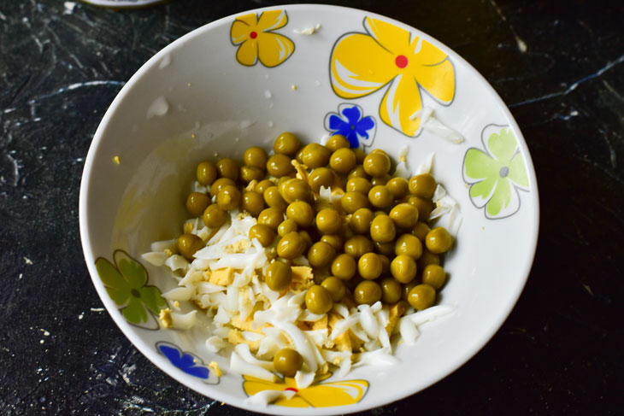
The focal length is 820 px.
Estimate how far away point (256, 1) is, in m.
0.356
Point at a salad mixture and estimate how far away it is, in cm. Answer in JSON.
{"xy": [309, 258], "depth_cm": 27.7}
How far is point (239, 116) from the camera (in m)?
0.299
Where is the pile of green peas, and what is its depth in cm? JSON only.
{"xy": [331, 232], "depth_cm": 28.0}
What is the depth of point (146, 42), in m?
0.347
